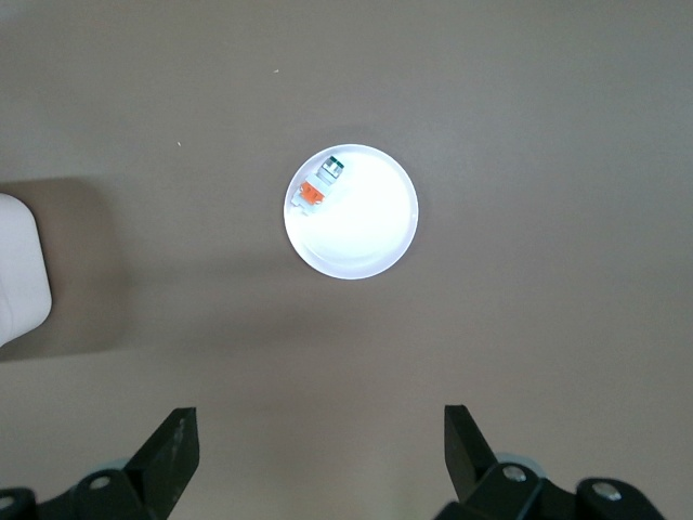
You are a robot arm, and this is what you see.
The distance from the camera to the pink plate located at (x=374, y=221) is 59.2 centimetres.
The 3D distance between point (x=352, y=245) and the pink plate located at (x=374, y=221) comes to 4.6 centimetres.
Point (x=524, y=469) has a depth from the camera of 10.5 centimetres.
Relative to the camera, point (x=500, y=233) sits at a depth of 59.6 centimetres.
